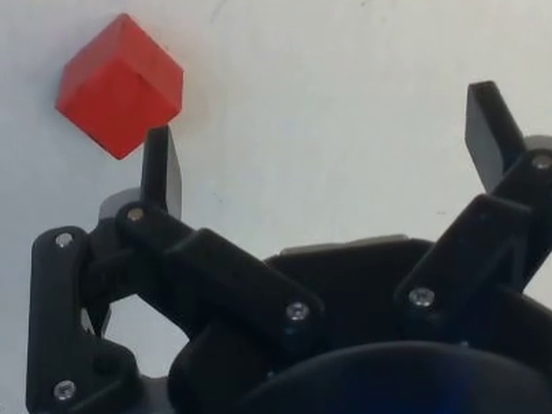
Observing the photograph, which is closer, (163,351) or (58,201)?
(58,201)

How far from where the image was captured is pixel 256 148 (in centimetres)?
52.9

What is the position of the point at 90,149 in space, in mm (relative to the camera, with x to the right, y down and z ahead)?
(-117, -36, 521)

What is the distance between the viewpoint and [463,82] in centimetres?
51.2

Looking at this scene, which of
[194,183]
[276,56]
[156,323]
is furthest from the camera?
[156,323]

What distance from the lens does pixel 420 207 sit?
1.857 ft

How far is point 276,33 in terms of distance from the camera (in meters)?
0.483

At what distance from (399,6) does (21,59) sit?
21.9 centimetres

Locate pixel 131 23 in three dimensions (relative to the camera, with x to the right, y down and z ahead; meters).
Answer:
(-0.081, -0.102, 0.466)

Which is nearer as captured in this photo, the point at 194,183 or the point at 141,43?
the point at 141,43

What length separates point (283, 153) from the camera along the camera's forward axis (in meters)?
0.533

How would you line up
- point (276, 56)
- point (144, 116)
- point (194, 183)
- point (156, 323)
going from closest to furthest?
point (144, 116) → point (276, 56) → point (194, 183) → point (156, 323)

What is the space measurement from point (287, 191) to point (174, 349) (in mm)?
167

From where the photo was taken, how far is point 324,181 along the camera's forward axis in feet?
1.797

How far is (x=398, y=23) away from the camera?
0.485m

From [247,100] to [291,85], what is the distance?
0.091 ft

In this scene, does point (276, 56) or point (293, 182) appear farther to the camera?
point (293, 182)

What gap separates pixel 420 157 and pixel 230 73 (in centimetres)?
13.7

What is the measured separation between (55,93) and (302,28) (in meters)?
0.152

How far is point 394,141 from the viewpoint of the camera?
533mm

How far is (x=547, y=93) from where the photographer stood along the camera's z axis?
0.520 meters

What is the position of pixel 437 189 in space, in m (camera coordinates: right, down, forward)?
(0.106, -0.011, 0.558)

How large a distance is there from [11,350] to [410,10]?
38.3 centimetres
